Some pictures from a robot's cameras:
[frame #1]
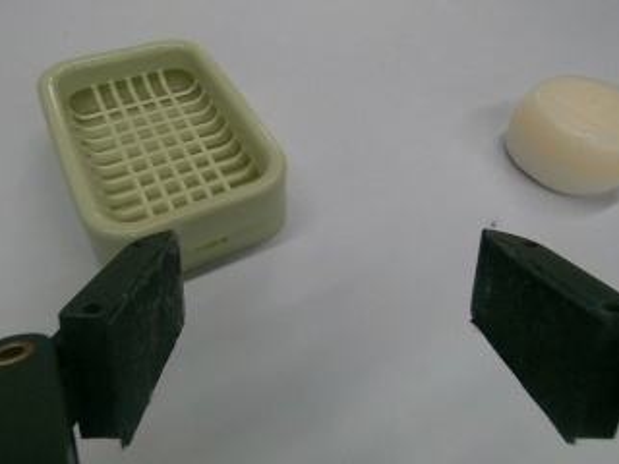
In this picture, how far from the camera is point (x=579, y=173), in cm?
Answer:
21.3
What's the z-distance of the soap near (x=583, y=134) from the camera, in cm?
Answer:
20.9
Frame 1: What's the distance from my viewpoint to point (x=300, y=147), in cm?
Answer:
23.0
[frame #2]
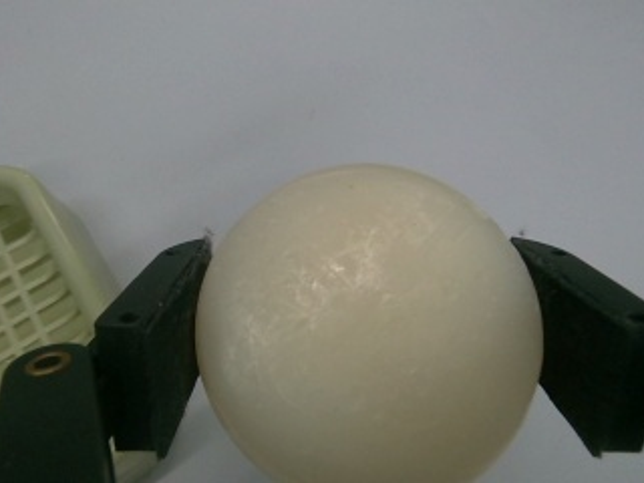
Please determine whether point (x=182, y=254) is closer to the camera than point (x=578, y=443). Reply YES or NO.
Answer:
YES
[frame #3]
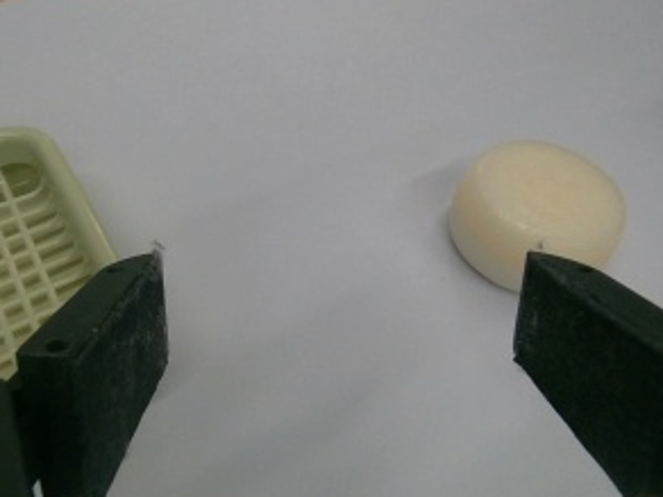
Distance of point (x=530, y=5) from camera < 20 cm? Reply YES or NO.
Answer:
NO
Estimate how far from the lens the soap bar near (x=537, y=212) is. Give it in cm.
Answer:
19.8
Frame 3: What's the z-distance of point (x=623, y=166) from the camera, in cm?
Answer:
27.8
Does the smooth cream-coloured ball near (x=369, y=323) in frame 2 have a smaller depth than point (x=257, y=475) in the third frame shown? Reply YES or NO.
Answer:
YES
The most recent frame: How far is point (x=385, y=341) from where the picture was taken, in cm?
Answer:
19.3
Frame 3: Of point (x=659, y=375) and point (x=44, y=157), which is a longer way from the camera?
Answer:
point (x=44, y=157)
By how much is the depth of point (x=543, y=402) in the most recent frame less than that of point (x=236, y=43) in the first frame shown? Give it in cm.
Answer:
9.8
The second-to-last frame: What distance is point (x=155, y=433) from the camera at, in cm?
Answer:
6.9
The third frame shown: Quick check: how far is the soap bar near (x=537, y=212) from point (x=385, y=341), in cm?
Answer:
7.7
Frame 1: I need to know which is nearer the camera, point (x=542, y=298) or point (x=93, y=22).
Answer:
point (x=542, y=298)
